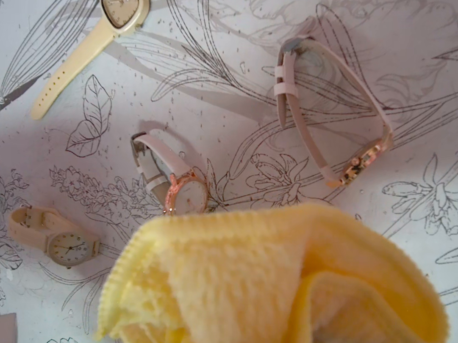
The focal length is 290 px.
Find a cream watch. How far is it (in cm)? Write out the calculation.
Pixel: (74, 249)
Edges: (11, 212), (93, 256)
Size in the image = sqrt((93 - 11)^2 + (256 - 212)^2) = 93 px
Actual size ≈ 8.0 cm
Depth = focal length * actual size / size in the image = 290 * 8.0 / 93 = 24.9 cm
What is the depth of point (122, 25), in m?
0.190
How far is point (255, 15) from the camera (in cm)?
16.6
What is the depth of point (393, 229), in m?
0.155
